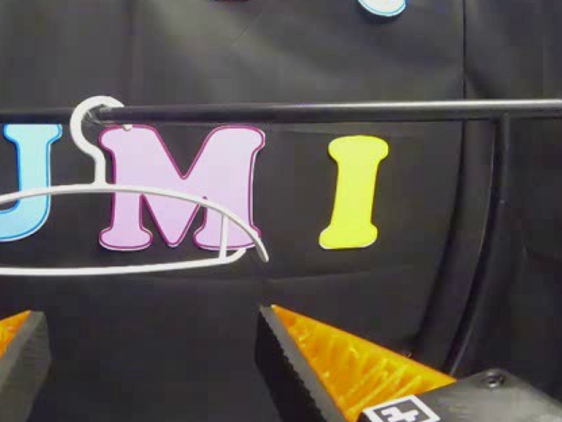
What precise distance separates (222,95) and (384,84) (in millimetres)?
416

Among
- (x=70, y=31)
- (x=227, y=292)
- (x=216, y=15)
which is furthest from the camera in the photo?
(x=227, y=292)

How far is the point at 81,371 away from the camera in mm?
899

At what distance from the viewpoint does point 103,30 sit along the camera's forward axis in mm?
773

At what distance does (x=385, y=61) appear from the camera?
100.8cm

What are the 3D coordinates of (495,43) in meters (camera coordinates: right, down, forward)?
(0.638, -0.462, 1.035)

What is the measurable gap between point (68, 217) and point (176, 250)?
24.7 centimetres

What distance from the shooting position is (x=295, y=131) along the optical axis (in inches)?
37.63

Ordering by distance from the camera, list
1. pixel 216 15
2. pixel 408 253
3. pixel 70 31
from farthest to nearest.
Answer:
pixel 408 253
pixel 216 15
pixel 70 31

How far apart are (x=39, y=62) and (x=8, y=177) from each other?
28.8 centimetres

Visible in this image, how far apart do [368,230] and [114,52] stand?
2.495 feet

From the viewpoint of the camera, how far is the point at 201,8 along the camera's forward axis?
834 millimetres

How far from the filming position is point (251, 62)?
89.4cm

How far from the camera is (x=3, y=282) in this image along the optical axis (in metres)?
0.801

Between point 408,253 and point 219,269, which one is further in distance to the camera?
point 408,253

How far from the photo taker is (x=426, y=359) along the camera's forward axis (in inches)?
47.41

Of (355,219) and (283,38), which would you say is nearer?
(283,38)

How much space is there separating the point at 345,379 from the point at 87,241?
0.853 m

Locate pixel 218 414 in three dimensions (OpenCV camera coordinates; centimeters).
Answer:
(-11.6, 62.2, 104.3)

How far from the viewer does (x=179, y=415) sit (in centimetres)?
100.8

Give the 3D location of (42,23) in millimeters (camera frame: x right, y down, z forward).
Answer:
(-487, -439, 722)

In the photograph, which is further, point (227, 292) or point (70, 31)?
point (227, 292)

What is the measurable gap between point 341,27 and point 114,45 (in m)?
0.538
